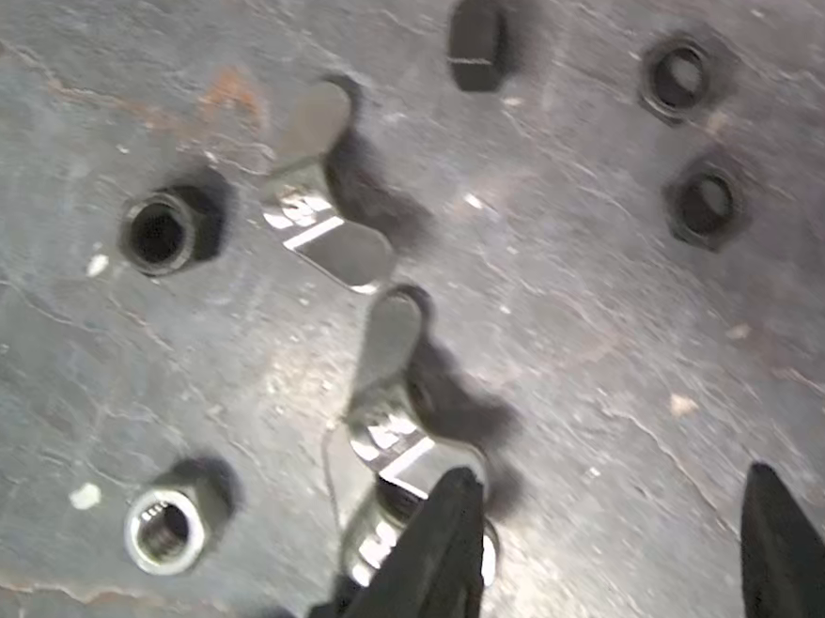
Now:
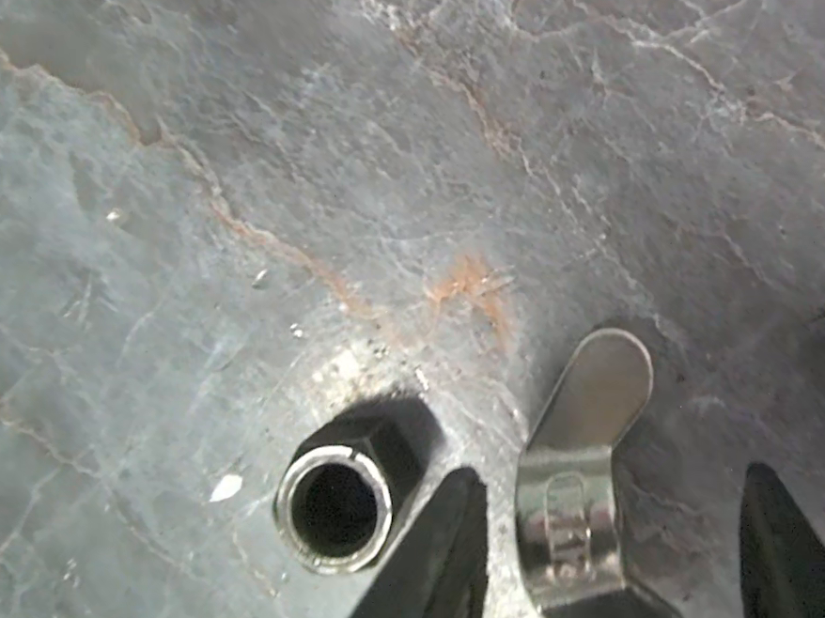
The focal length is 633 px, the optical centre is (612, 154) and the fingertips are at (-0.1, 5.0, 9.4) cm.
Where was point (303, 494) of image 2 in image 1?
[132, 233]
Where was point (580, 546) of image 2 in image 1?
[305, 205]
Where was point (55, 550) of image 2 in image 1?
out of view
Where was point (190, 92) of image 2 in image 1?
[18, 15]
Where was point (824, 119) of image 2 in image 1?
out of view
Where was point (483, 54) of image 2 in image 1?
out of view
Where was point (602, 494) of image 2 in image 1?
[314, 175]
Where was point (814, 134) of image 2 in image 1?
out of view
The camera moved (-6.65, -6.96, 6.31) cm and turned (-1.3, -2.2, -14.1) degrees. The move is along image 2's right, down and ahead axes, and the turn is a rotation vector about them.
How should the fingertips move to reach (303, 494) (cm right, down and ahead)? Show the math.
In image 1: (132, 233)
Lens distortion: small
Corrected for the turn = (132, 233) rotated by (1.3, 2.2, 14.1) degrees = (166, 104)
Disparity in y = 104 - 494 = -390 px
Pixels from centre = 104 - 154 = -50 px
Depth = (focal length × move down - pixels from centre × move ahead) / disparity = (633 × (-6.96) - (-50) × 6.31) / (-390) = (-4405.68 - (-315.5)) / (-390) = -4090.18 / (-390) = 10.5 cm
Right of the camera ≈ -5.1 cm
Down from the camera ≈ 5.3 cm
Offset = (right, down, depth) - fingertips = (-5.1, 5.3, 10.5) - (-0.1, 5.0, 9.4) = (-5.0, 0.3, 1.1) cm
Between the fingers? no
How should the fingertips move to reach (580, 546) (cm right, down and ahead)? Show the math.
In image 1: (305, 205)
Lens distortion: small
Corrected for the turn = (305, 205) rotated by (1.3, 2.2, 14.1) degrees = (333, 118)
Disparity in y = 118 - 546 = -428 px
Pixels from centre = 118 - 154 = -36 px
Depth = (focal length × move down - pixels from centre × move ahead) / disparity = (633 × (-6.96) - (-36) × 6.31) / (-428) = (-4405.68 - (-227.16)) / (-428) = -4178.52 / (-428) = 9.8 cm
Right of the camera ≈ -0.5 cm
Down from the camera ≈ 5.7 cm
Offset = (right, down, depth) - fingertips = (-0.5, 5.7, 9.8) - (-0.1, 5.0, 9.4) = (-0.4, 0.7, 0.4) cm
Between the fingers? yes
